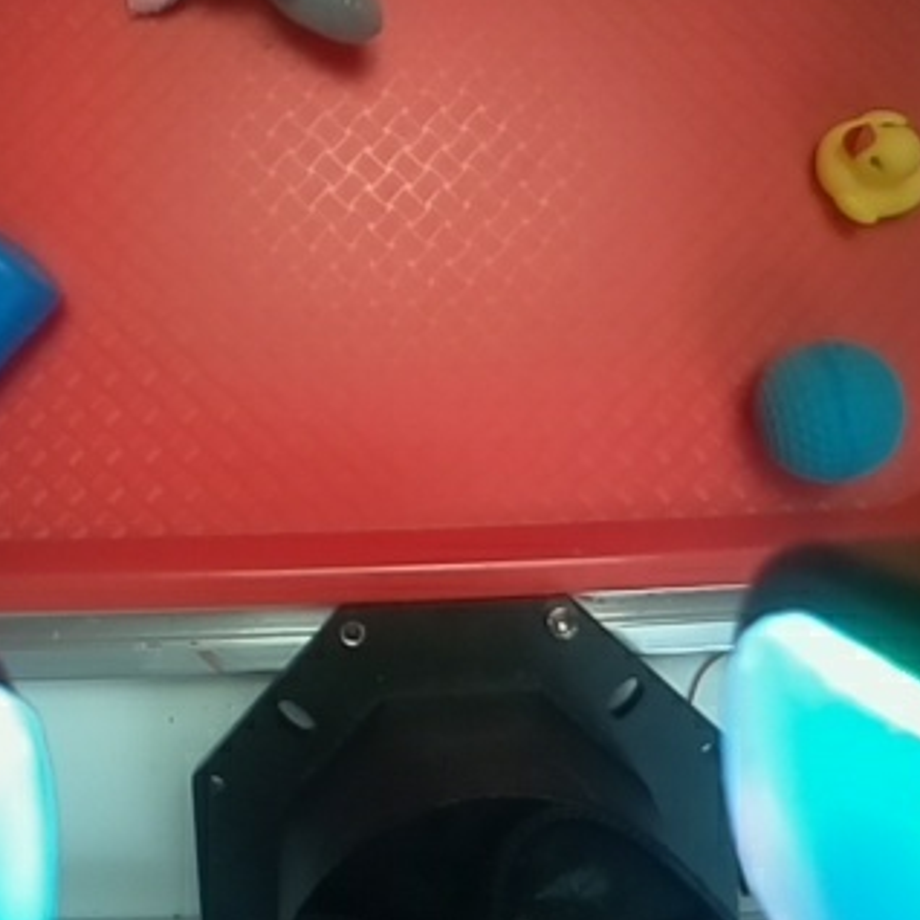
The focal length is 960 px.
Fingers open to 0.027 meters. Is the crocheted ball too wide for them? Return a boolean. true
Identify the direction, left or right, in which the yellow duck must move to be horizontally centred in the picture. left
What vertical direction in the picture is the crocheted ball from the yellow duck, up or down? down
